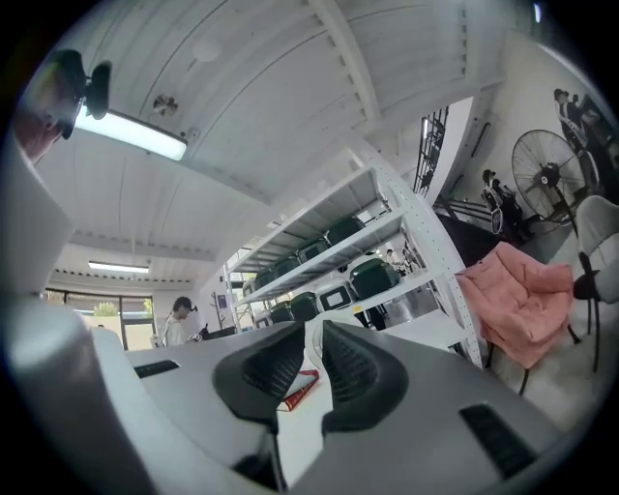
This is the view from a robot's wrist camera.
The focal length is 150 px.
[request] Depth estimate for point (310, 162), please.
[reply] 2.046m, roughly.
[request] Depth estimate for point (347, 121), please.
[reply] 1.605m, roughly.
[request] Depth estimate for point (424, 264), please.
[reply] 1.217m, roughly.
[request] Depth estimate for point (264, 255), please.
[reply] 1.791m, roughly.
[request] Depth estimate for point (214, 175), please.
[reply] 1.563m, roughly.
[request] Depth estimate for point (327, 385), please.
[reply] 0.545m, roughly.
